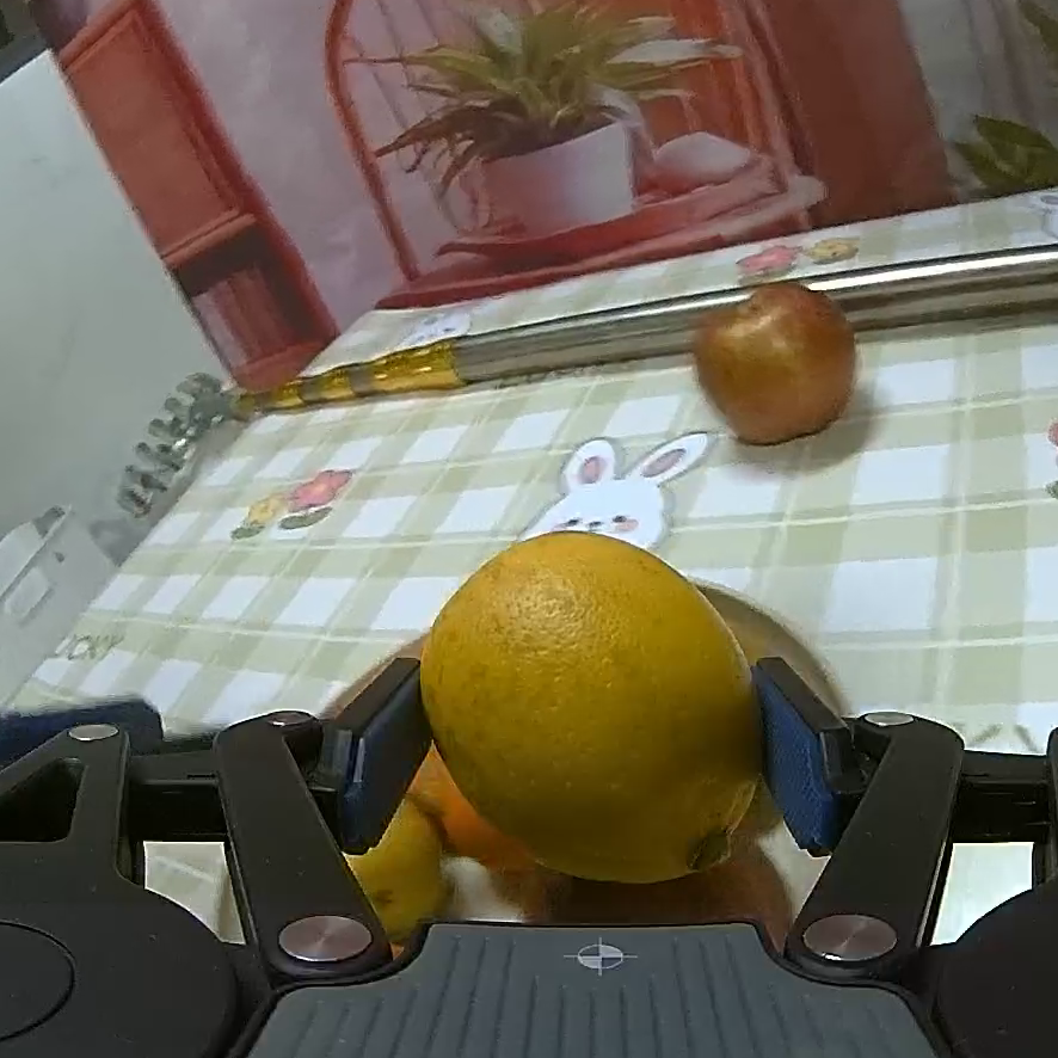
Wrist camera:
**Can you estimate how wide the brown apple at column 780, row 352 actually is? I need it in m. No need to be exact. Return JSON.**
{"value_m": 0.06}

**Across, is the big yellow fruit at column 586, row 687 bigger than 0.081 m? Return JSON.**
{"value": false}

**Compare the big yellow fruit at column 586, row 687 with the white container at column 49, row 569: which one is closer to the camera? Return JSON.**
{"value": "big yellow fruit"}

